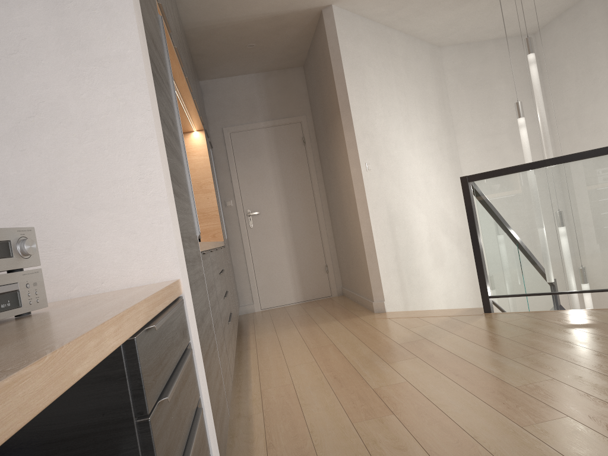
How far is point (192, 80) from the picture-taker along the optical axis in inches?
165

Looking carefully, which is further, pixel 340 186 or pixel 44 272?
pixel 340 186

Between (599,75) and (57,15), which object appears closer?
(57,15)

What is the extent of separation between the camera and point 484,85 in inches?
251

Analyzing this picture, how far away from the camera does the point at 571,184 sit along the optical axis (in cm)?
339

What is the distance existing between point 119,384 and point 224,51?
4854 mm

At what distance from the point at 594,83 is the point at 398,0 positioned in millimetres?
2437

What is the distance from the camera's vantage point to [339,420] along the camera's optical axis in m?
2.24

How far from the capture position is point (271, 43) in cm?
522

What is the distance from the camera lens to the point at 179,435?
3.39 feet

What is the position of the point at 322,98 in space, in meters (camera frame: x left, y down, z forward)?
(-0.18, -1.31, 5.33)

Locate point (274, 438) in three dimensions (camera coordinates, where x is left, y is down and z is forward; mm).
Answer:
(123, 864, 2161)

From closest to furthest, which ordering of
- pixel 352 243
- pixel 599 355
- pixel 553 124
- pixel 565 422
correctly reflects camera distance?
pixel 565 422, pixel 599 355, pixel 352 243, pixel 553 124

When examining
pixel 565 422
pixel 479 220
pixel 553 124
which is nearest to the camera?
pixel 565 422

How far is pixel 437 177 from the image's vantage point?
5738 millimetres

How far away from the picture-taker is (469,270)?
606cm

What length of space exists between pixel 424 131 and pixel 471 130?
998 mm

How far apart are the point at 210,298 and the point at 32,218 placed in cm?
98

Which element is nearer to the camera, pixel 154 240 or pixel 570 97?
pixel 154 240

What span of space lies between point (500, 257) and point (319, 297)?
272 centimetres

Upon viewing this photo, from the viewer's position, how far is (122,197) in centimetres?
142

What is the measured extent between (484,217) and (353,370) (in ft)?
5.13

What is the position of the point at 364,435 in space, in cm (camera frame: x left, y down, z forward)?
(-23, 80, 203)
